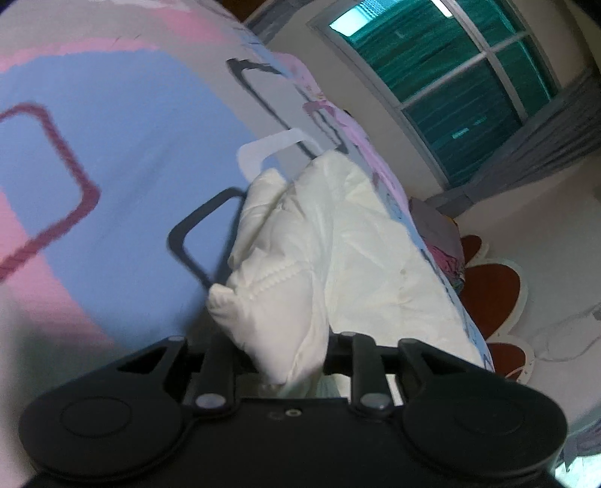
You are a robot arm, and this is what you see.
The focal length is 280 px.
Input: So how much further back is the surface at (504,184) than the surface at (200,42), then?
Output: 130.5 cm.
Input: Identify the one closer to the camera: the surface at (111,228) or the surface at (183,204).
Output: The surface at (111,228).
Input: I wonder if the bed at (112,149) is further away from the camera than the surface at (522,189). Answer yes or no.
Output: No.
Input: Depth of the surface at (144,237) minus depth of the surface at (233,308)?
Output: 5.1 cm.
